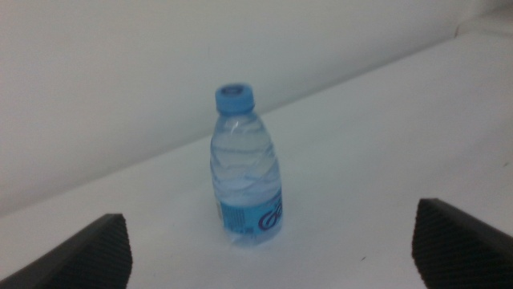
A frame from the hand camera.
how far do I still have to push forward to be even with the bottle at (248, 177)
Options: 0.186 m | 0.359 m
0.186 m
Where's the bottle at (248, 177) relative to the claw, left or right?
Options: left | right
left
